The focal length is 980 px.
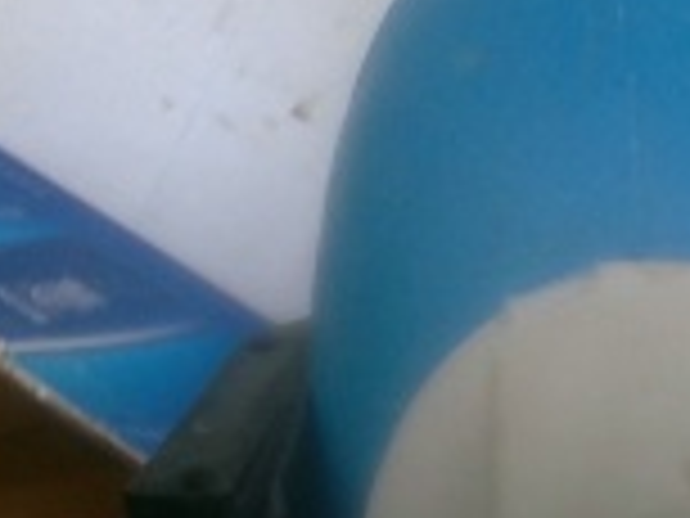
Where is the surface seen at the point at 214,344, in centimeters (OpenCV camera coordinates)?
(-4.7, 3.3, 37.5)

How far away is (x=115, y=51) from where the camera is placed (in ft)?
1.46

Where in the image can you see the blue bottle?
[611, 222]

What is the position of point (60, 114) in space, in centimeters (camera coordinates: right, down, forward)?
(-11.9, -6.0, 45.5)

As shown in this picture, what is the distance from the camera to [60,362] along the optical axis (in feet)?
0.97

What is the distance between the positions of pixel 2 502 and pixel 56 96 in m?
0.17

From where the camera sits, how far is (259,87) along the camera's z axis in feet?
1.41

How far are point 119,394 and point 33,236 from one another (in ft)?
0.35

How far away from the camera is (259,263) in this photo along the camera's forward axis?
43.5 centimetres

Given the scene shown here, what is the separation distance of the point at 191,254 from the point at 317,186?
64 millimetres

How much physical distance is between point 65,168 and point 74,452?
0.12m

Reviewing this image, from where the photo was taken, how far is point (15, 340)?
292mm

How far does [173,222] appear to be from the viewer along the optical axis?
0.44 metres

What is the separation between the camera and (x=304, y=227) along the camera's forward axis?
0.43m

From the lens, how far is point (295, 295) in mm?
432
